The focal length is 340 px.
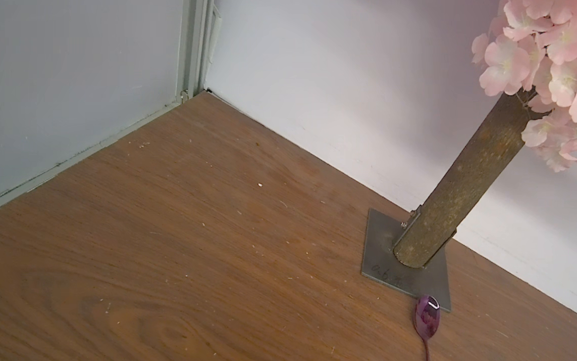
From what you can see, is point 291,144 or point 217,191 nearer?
point 217,191

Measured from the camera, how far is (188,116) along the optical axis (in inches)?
23.81

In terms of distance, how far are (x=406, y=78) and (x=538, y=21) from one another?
29.0cm

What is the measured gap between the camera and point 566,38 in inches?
9.32

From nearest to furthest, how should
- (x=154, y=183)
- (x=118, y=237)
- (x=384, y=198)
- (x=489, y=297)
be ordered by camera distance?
(x=118, y=237)
(x=154, y=183)
(x=489, y=297)
(x=384, y=198)

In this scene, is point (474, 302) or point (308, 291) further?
point (474, 302)

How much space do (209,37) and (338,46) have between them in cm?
21.0

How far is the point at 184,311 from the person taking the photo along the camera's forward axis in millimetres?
347

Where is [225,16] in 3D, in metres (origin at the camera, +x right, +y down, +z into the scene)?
(-0.086, -0.230, 0.626)

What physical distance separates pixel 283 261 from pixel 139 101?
313 millimetres

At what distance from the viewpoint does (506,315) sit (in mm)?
495

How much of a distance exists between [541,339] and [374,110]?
469 mm

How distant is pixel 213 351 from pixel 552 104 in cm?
37.3

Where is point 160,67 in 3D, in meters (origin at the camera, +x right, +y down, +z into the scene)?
(-0.176, -0.145, 0.592)

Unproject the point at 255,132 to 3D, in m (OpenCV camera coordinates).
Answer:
(-0.050, -0.070, 0.638)

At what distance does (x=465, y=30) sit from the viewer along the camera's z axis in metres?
0.489

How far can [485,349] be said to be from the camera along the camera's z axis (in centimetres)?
42.1

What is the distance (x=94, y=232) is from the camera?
390 mm

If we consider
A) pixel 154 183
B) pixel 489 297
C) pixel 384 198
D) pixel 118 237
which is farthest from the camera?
pixel 384 198

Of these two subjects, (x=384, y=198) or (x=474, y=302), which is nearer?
(x=474, y=302)

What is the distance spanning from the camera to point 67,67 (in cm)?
45.1

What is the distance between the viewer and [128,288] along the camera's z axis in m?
0.351

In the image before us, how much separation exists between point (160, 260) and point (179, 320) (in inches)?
2.78
